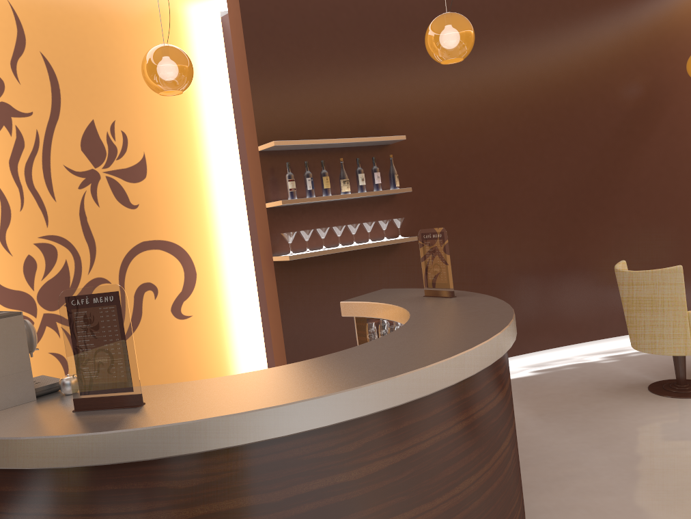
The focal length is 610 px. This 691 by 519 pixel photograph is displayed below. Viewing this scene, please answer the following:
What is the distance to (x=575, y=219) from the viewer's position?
6044 millimetres

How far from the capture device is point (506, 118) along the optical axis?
5826 mm

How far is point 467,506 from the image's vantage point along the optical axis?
2.28 m

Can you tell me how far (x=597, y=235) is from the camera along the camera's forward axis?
6.10 metres

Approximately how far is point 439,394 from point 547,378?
3595 millimetres

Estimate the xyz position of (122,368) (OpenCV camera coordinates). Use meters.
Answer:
(-0.75, 0.36, 2.03)

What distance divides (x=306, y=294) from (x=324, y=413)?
10.1ft

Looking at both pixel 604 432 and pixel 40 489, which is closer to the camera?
pixel 40 489

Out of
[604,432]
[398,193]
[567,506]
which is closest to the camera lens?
[567,506]

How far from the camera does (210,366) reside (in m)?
5.22

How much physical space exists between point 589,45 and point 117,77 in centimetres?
444

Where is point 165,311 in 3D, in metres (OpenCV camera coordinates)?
(-1.47, 0.42, 4.95)

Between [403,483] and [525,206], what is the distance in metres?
4.34

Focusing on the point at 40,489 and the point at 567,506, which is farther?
the point at 567,506

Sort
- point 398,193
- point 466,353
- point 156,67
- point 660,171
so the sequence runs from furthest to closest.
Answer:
point 660,171, point 398,193, point 156,67, point 466,353

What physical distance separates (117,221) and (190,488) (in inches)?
129

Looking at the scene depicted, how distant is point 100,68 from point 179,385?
333 centimetres

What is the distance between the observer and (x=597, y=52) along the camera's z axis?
6.01 m

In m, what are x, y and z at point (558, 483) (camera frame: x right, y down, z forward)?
(1.21, 1.27, 3.44)

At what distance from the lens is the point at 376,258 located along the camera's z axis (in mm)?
5325

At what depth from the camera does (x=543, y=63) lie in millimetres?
5907

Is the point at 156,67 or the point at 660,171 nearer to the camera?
the point at 156,67

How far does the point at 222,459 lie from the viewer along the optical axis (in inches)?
73.1
